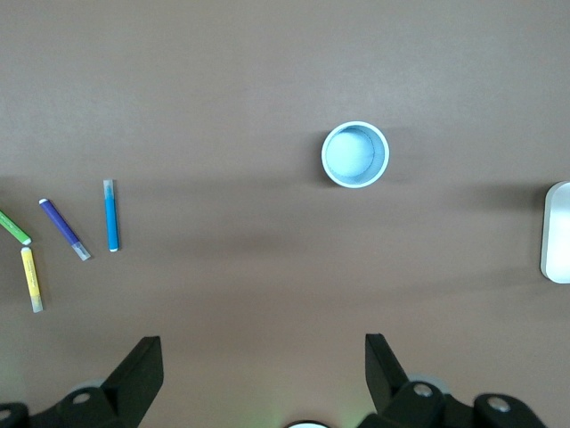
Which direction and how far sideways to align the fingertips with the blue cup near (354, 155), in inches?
Roughly 4.9 inches right.
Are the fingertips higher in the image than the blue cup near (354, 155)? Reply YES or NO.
NO.
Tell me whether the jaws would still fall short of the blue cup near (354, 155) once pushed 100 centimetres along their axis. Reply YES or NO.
NO
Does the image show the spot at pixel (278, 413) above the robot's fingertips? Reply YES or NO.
NO.
